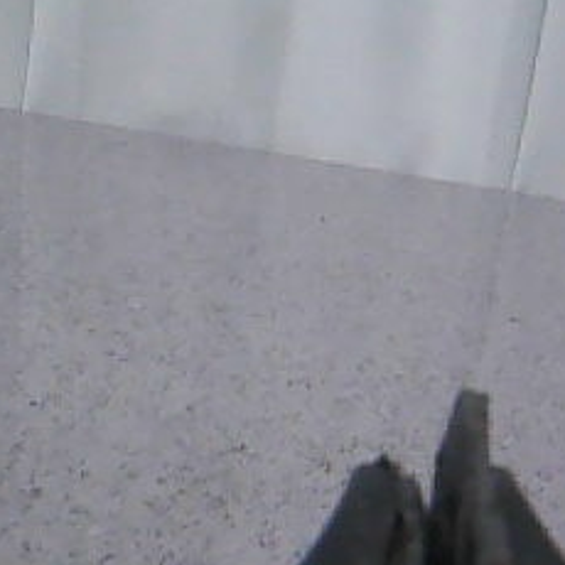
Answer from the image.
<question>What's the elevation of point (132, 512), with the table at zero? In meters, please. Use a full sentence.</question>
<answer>Point (132, 512) is 0.000 metres above the table.</answer>
